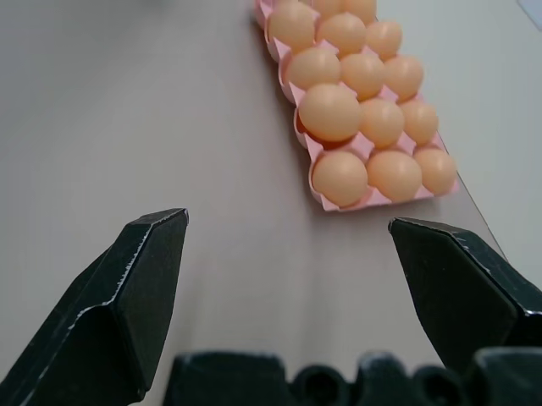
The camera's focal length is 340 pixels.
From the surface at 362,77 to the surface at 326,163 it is 9.3 cm.
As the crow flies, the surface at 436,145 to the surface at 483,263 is 25.3 cm.
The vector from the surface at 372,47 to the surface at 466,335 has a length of 30.7 cm.
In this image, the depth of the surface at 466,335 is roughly 6.9 cm.
